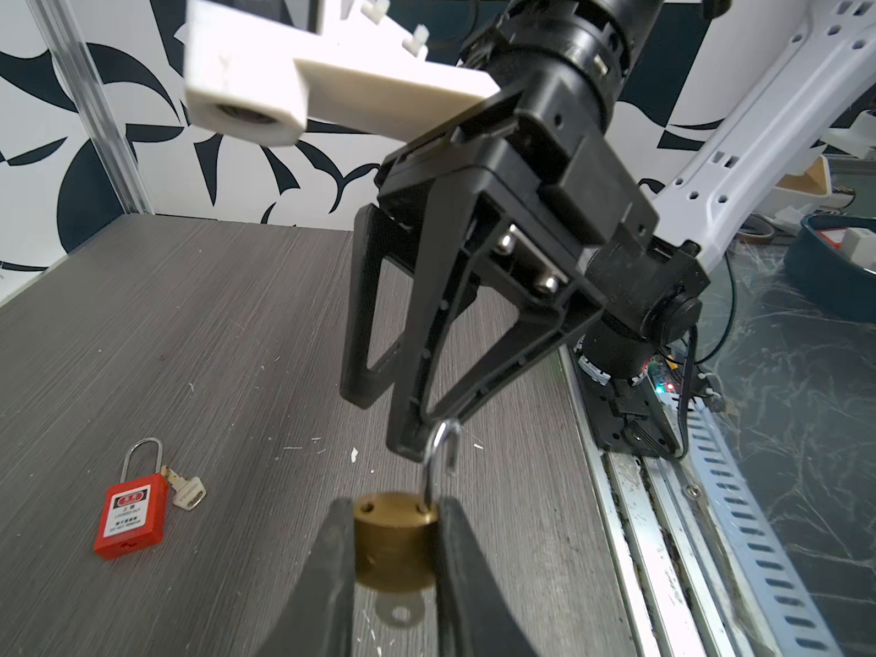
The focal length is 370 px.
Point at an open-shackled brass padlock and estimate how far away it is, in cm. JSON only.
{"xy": [395, 518], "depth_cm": 8.3}
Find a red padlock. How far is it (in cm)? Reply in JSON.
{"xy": [135, 507], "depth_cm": 28.2}
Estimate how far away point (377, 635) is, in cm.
5.8
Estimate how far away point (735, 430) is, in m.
0.355
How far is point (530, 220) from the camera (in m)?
0.104
